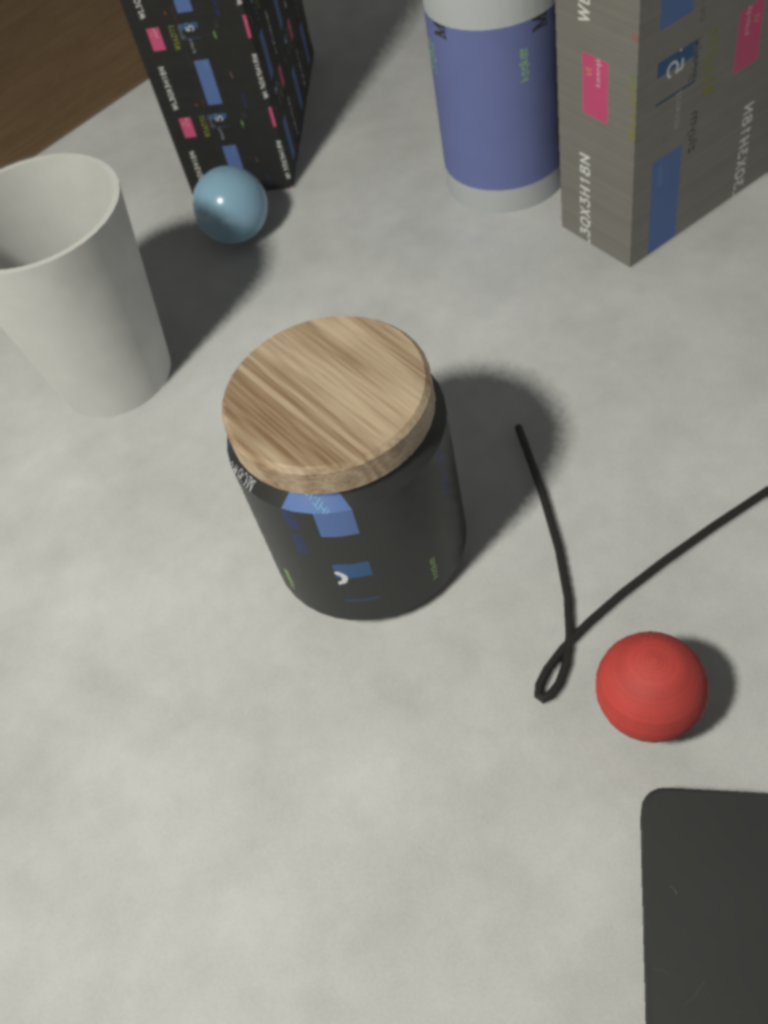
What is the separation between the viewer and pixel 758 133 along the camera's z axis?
0.523 metres

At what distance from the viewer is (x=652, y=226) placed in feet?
1.687

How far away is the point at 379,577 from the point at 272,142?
31.8 centimetres

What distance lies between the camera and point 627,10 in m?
0.421

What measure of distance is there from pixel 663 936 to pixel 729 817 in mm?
46

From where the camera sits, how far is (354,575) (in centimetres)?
39.0

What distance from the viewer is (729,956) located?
0.316 meters

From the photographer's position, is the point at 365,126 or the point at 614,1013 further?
the point at 365,126

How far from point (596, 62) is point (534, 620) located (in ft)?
0.832

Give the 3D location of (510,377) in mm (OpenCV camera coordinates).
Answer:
(62, -66, 493)

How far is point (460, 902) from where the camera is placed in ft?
1.150

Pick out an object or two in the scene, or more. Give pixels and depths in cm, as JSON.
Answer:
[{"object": "ball", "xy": [652, 687], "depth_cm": 34.6}]

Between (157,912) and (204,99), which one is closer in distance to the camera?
(157,912)

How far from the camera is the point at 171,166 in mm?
651

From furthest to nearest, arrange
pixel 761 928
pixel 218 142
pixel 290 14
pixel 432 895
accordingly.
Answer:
pixel 290 14 → pixel 218 142 → pixel 432 895 → pixel 761 928

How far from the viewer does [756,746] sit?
1.200 feet

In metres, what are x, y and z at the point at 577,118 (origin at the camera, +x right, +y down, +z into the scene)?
(0.094, -0.191, 0.488)

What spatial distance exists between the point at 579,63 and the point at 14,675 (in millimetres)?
375
